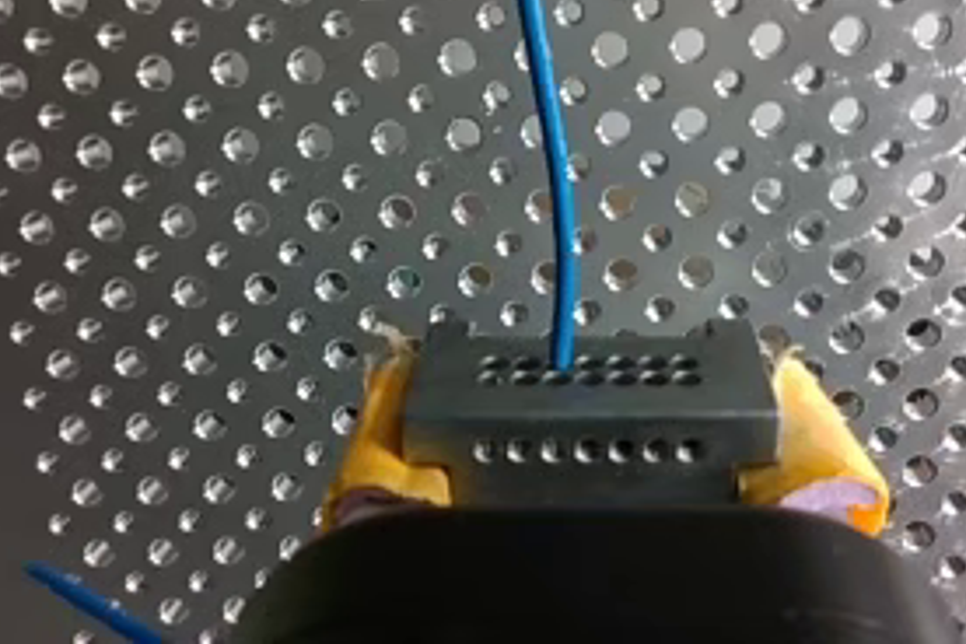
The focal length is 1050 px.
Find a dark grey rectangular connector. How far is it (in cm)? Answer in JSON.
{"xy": [635, 428], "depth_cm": 11.6}
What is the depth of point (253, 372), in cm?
29.9
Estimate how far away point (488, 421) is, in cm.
11.6
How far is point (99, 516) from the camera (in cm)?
31.3
